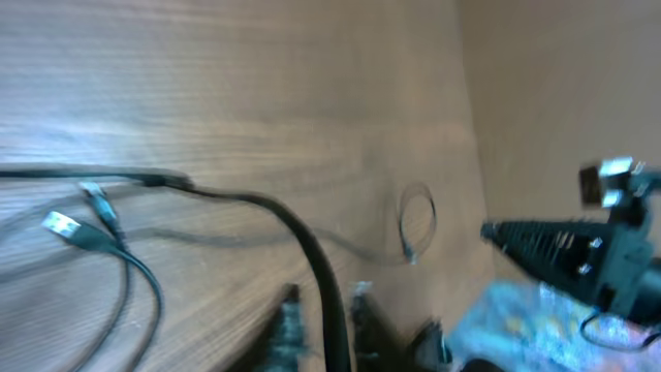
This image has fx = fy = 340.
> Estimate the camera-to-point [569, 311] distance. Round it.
Point [569, 311] is at a depth of 83 centimeters.
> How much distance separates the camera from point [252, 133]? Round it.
The distance between the lens and point [252, 133] is 37 centimeters.
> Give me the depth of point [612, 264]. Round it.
The camera sees point [612, 264] at a depth of 25 centimeters.
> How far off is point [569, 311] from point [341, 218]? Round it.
Measured point to point, point [341, 218] and point [569, 311] are 74 centimeters apart.
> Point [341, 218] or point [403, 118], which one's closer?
Checking point [403, 118] against point [341, 218], the one with less depth is point [341, 218].
